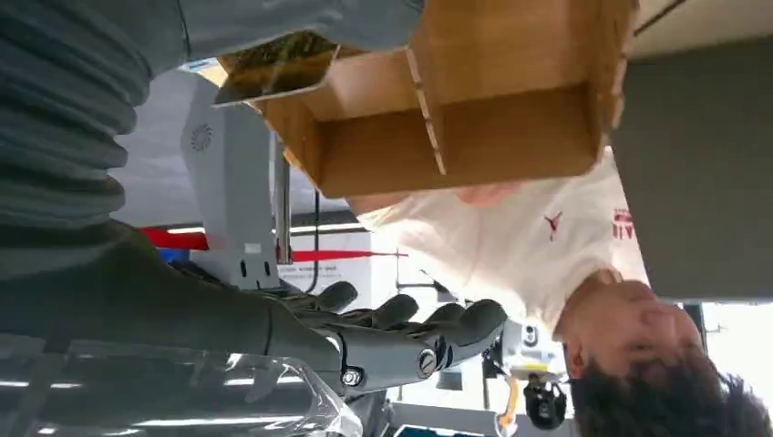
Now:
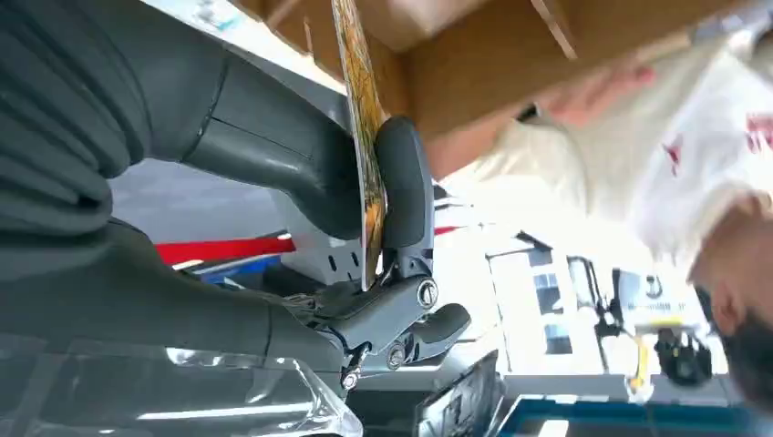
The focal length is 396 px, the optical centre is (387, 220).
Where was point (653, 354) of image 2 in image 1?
[521, 396]
